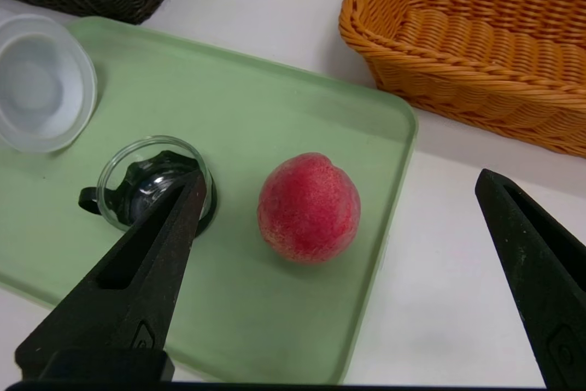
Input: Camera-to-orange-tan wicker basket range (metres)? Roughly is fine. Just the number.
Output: 0.23
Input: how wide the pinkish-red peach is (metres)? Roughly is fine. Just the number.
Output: 0.07
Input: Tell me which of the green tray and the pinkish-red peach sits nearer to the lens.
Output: pinkish-red peach
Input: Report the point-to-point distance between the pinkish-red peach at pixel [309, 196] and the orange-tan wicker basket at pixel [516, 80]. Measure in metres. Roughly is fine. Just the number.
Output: 0.16
